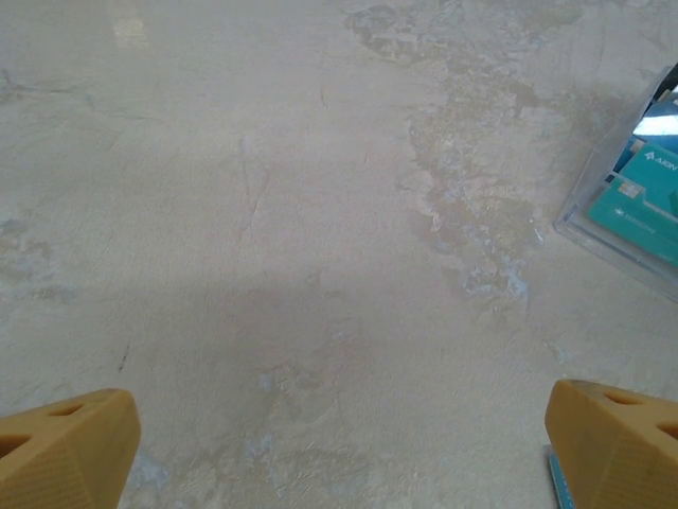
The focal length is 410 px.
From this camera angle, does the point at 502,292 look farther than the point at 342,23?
No

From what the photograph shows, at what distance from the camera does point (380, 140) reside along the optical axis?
0.981 feet

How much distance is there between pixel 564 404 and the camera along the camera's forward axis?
0.280 feet

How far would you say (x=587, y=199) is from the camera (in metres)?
0.278

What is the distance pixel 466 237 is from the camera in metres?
0.266

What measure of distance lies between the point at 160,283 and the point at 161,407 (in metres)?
0.066

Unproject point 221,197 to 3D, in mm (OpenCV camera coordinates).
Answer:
(-71, -34, 260)

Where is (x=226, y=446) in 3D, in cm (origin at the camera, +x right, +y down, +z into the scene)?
(-5.1, 9.2, 19.3)

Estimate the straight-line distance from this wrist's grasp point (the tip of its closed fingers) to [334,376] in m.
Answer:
0.125

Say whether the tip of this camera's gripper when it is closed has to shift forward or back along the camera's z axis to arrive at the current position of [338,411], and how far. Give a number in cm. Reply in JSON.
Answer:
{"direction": "forward", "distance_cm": 11.3}

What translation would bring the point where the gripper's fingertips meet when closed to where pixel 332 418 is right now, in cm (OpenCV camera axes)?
(-0.2, 4.8, 11.1)

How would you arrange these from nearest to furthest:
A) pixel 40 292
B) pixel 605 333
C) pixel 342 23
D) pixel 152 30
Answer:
pixel 40 292, pixel 605 333, pixel 152 30, pixel 342 23

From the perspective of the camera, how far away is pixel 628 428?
67 millimetres

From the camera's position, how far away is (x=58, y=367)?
0.662 ft

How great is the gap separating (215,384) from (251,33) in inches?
11.18

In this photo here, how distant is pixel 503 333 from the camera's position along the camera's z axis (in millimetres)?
236

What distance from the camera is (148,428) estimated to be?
0.193m

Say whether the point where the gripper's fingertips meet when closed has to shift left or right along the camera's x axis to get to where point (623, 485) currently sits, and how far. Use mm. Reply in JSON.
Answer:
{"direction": "right", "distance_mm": 48}

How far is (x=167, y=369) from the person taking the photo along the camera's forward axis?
0.207m

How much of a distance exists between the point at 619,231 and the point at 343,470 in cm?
23.2

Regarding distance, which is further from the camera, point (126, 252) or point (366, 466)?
point (126, 252)

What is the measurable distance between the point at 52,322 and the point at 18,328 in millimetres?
16

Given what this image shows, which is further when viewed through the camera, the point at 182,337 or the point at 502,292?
the point at 502,292

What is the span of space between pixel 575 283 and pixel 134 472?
0.265 m

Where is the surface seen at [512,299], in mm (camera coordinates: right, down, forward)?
(107, 29, 248)

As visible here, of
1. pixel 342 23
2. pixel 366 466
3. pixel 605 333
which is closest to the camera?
pixel 366 466

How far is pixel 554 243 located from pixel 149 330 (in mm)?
253
